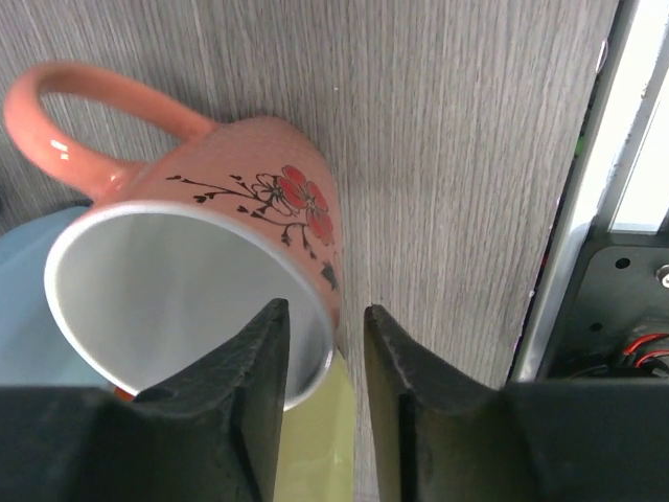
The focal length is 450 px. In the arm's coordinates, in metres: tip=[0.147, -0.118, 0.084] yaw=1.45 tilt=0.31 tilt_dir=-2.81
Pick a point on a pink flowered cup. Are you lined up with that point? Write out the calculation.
Pink flowered cup: pixel (253, 200)
Where the gripper would land: (325, 311)
Gap right in the image ≈ -0.016 m
Gap up in the image ≈ 0.046 m
Image right, in the arm's axes = (cos(yaw), sin(yaw)) = (cos(1.45), sin(1.45)) = (0.121, 0.993)
Image up, in the arm's axes = (-sin(yaw), cos(yaw)) = (-0.993, 0.121)
Move = gap right × image right + gap up × image up = -0.016 × (0.121, 0.993) + 0.046 × (-0.993, 0.121) = (-0.048, -0.010) m
New position = tip + move = (0.147, -0.118) + (-0.048, -0.010) = (0.099, -0.128) m
Length of the move = √((-0.048)² + (-0.010)²) = 0.049 m
Lined up (within 0.02 m)? 0.049 ≥ 0.02, so no
